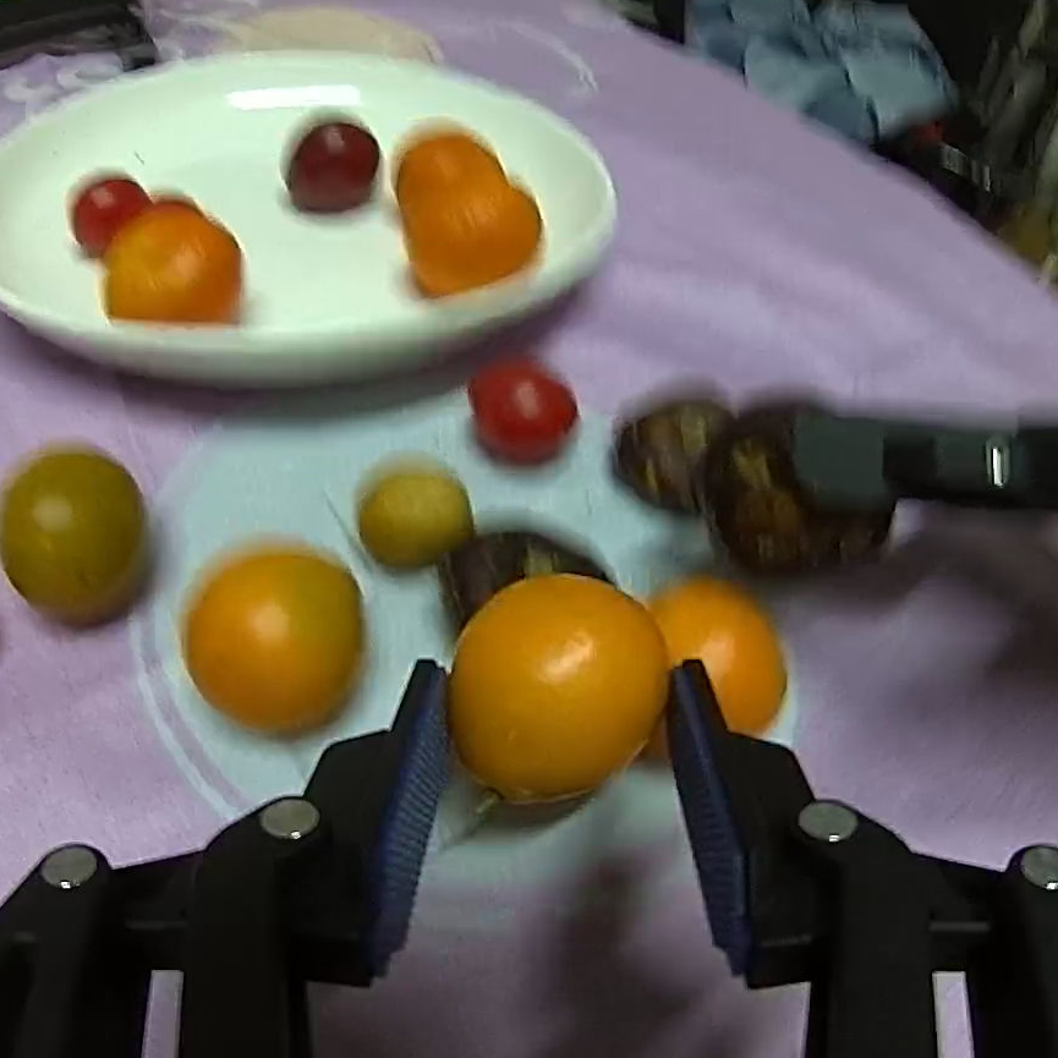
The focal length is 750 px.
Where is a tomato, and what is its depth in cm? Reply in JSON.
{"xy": [525, 409], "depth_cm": 19.7}
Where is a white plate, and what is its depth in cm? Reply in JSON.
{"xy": [355, 325], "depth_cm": 17.7}
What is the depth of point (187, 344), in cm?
16.4
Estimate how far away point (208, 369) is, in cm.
17.7
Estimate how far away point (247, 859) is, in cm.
6.7
